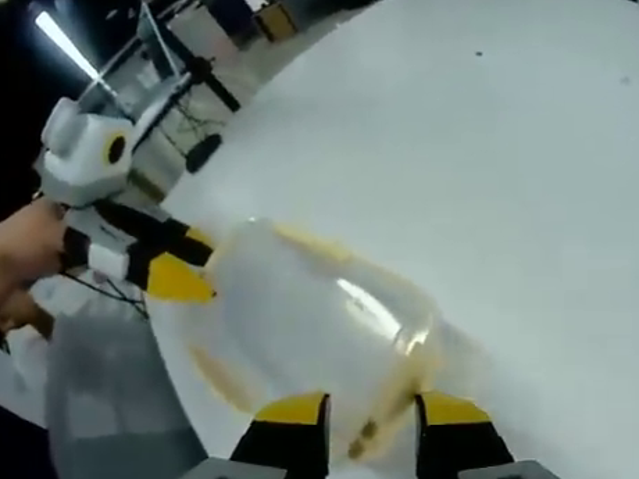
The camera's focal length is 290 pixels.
- closest to cam between pixel (391, 127) and pixel (524, 320)?
- Should be pixel (524, 320).
- Pixel (482, 63) or pixel (395, 444), which one's closer?
- Pixel (395, 444) is in front.
- Depth to pixel (395, 49), please.
- Estimated at 43.3 cm.
- how far apart pixel (500, 351) and pixel (479, 365)
- Approximately 1.7 cm.
- Guess how far pixel (500, 351) is from the lens.
- Close to 15.2 cm.
- Please report the distance between the lens and pixel (479, 365).
- I'd estimate 15.6 cm.
- Can you measure pixel (395, 49) to pixel (391, 127)?
- The distance is about 24.4 cm.
- If you stretched a string from pixel (482, 63) straight to pixel (524, 320), how long would it be?
- It's about 34.3 cm.
